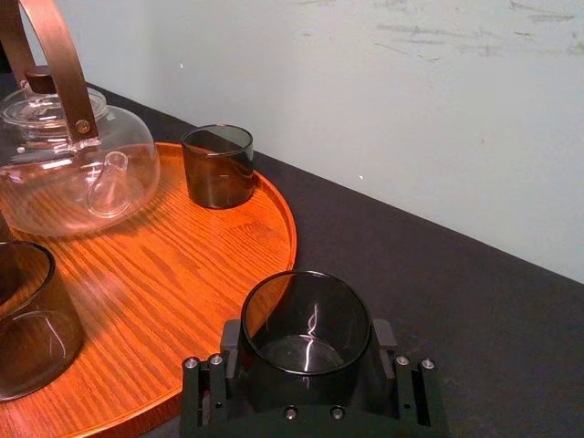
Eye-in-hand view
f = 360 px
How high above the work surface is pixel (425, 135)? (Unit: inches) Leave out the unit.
3.0
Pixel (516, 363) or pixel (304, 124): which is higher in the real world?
pixel (304, 124)
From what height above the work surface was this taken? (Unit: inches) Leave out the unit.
7.8
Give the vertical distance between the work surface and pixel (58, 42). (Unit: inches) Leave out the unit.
5.9
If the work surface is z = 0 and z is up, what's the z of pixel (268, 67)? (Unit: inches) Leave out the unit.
4.0
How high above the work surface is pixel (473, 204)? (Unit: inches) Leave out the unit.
1.1
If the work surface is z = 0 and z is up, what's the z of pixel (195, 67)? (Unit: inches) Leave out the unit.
3.2
